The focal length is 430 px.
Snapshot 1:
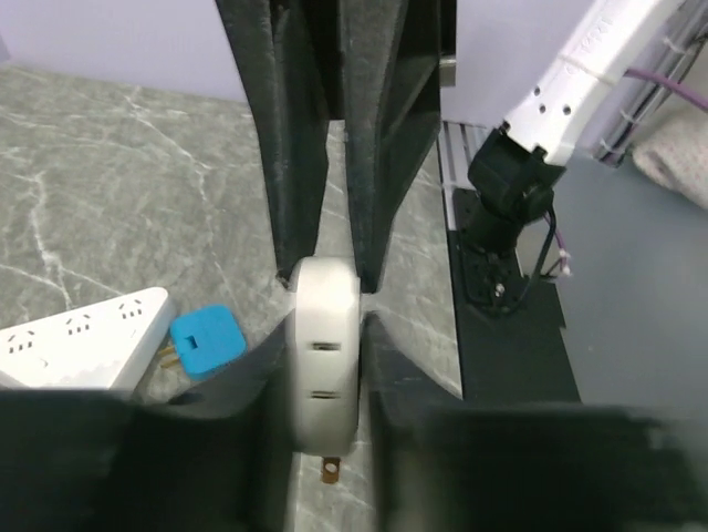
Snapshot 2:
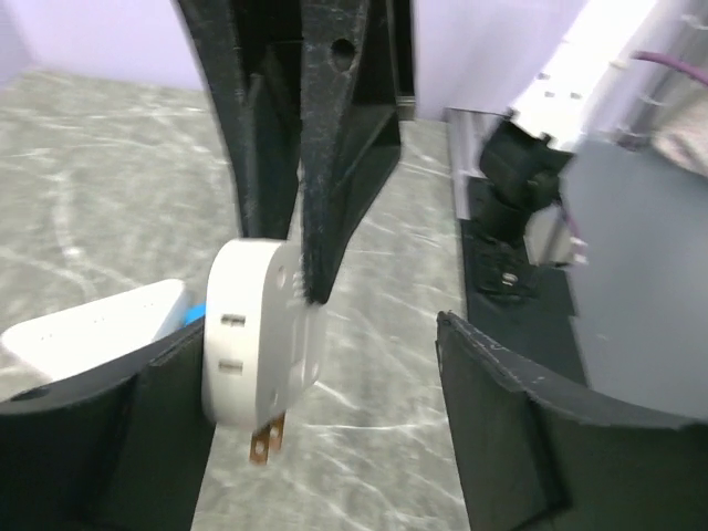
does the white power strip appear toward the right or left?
left

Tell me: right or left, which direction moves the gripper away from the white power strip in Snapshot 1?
right

